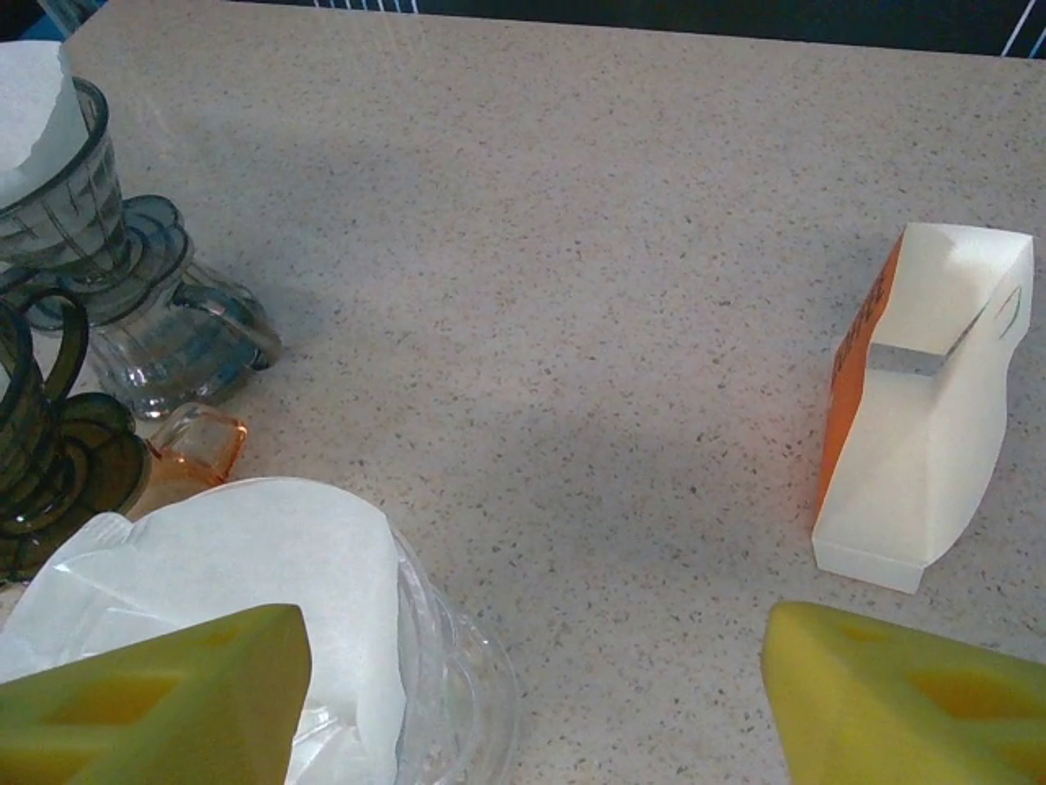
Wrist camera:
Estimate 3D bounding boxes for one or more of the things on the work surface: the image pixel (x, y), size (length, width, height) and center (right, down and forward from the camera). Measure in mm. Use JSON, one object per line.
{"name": "orange and white box", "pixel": [917, 421], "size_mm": [142, 66, 107], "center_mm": [182, 5, 297]}

